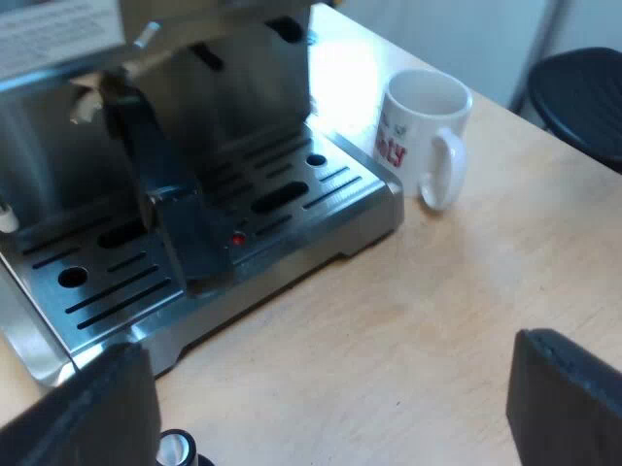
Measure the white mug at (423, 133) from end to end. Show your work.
Real span ≈ 12.0 cm
Endpoints: (413, 196), (435, 71)
Span in pixels = sqrt((435 - 413)^2 + (196 - 71)^2) = 127 px
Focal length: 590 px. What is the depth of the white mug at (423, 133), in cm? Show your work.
Distance = focal length * real span / span in pixels = 590 * 12.0 / 127 = 55.7 cm
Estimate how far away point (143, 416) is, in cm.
11.0
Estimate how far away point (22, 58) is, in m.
0.233
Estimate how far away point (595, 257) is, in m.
0.545
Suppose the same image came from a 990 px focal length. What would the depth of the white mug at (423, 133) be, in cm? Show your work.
Distance = focal length * real span / span in pixels = 990 * 12.0 / 127 = 93.5 cm
